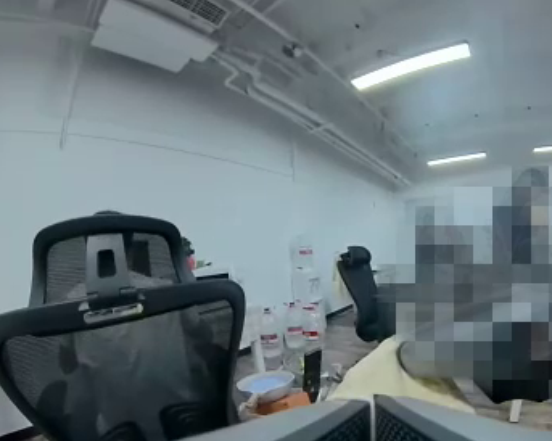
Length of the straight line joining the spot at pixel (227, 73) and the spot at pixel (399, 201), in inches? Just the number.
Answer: 186.9
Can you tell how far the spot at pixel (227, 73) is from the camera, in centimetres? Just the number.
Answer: 295.4
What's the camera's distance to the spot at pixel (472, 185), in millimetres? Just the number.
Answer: 4332
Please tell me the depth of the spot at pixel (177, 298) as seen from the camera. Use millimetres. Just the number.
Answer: 441
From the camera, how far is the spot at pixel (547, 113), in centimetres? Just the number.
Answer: 279.7
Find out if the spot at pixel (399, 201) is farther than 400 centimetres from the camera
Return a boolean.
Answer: true
